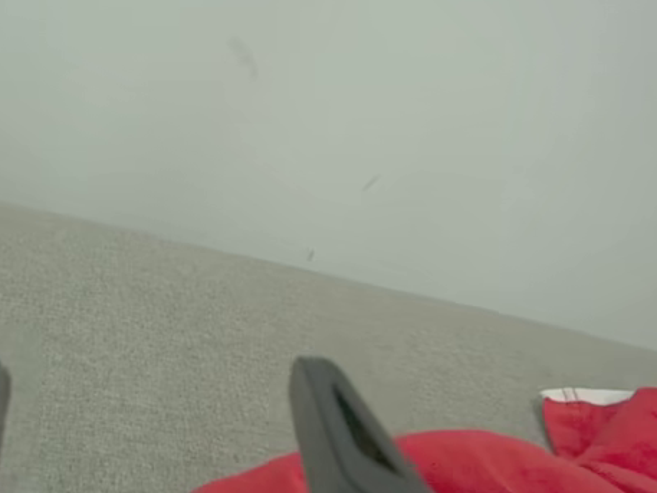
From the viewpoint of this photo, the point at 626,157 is 32.1 inches away.
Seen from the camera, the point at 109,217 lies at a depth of 26.7 inches.
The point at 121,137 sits 25.7 inches from the camera.
